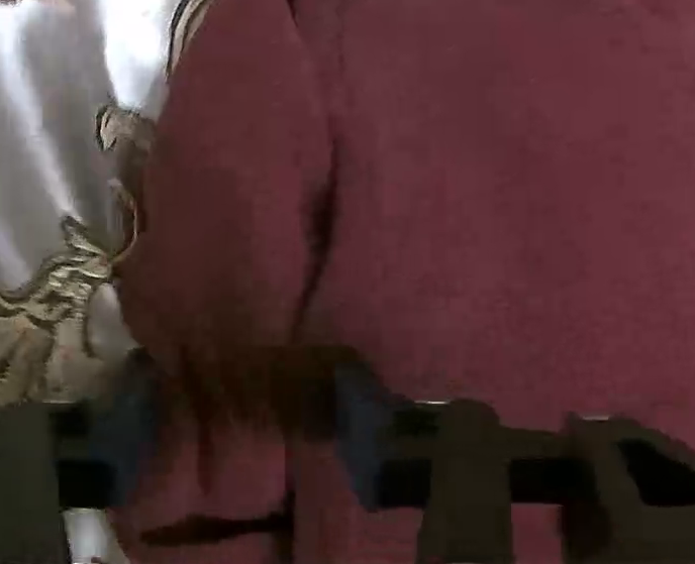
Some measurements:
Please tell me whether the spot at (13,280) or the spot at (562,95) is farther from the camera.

spot at (562,95)

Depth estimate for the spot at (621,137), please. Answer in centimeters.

24.9

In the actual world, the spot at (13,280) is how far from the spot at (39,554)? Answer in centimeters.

12.8

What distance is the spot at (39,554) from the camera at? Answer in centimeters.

6.4

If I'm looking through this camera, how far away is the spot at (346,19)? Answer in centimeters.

21.9

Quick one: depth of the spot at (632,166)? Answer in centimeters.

24.7

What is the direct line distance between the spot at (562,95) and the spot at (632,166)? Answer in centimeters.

3.6

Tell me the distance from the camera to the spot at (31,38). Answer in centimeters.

19.2

